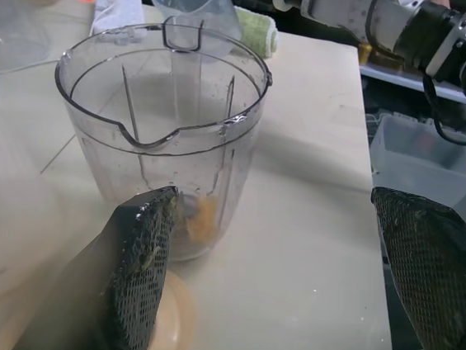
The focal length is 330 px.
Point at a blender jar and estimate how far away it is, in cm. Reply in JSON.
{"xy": [166, 112], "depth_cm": 28.9}
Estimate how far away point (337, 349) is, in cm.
26.4
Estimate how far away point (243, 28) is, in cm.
60.7
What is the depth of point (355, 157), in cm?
44.2
